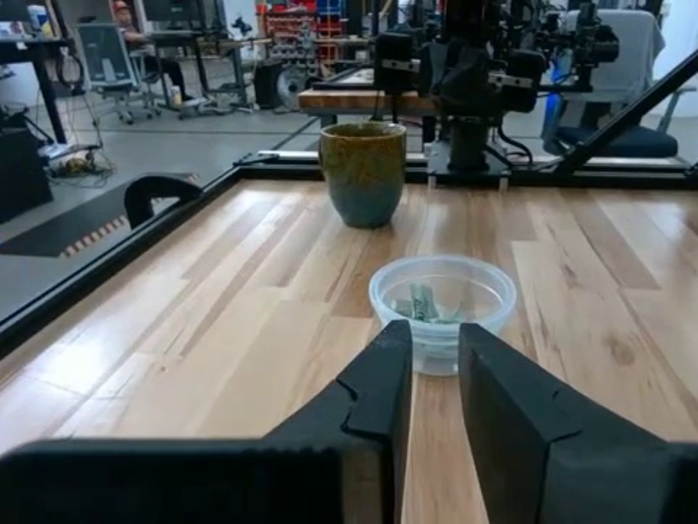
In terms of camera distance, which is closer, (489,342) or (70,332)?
(489,342)

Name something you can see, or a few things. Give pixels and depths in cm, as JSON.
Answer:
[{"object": "cup", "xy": [441, 309], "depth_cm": 39.8}]

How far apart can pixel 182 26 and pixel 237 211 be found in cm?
533.2

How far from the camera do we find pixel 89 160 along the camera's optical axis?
4253 mm

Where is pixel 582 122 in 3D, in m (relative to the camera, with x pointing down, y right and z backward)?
(-0.767, 1.286, -2.472)

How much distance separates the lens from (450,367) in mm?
350

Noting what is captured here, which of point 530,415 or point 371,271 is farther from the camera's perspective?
point 371,271

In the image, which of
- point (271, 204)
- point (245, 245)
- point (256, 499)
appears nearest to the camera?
point (256, 499)

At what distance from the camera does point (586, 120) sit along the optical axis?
8.084ft

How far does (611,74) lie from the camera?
2330mm

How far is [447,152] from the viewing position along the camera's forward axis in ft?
2.86

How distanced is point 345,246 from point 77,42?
4716 millimetres

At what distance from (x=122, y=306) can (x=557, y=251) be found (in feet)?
1.64

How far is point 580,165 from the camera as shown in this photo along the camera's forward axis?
77.1 centimetres

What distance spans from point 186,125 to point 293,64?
1.36m

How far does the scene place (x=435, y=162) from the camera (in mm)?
842

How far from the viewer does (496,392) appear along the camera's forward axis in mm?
72

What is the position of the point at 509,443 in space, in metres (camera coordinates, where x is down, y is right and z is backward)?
(0.027, 0.024, -0.068)
